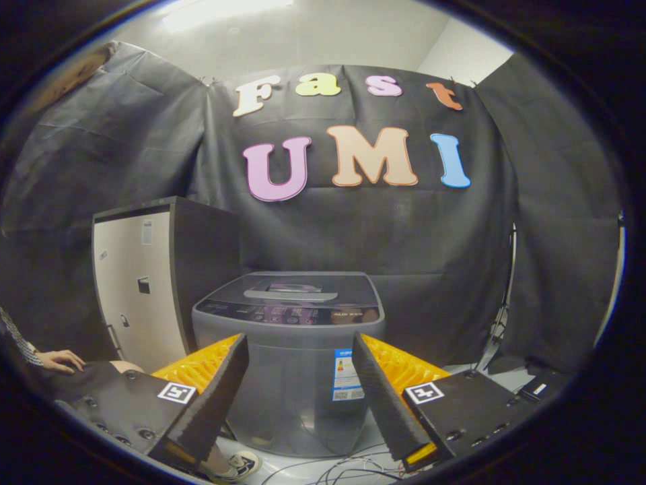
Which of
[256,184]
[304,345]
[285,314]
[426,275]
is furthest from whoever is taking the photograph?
[256,184]

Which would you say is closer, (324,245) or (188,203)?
(188,203)

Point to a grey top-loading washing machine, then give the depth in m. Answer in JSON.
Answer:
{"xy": [290, 350], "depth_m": 0.340}

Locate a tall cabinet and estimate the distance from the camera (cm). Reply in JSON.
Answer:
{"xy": [140, 287], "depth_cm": 34.7}

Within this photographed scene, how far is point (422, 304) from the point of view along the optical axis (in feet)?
2.54

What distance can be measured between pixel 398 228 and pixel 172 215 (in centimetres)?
71.2

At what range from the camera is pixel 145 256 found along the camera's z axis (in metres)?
0.35

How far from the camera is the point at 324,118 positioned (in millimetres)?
792

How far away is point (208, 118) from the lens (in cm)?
85.7

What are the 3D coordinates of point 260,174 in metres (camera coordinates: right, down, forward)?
(-0.253, -0.321, 0.840)

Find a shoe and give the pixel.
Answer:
[237, 463]

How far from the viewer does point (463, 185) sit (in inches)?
29.84

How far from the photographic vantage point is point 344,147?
761 millimetres

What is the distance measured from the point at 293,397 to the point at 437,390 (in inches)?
16.83

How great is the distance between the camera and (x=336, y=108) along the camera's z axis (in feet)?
2.60

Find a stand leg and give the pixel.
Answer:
(494, 329)

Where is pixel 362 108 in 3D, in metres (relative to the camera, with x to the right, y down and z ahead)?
(0.183, -0.666, 0.782)

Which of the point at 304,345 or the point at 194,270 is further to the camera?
the point at 194,270

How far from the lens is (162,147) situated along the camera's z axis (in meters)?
0.67

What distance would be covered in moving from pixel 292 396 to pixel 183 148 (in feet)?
3.67

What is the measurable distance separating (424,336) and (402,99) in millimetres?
1211
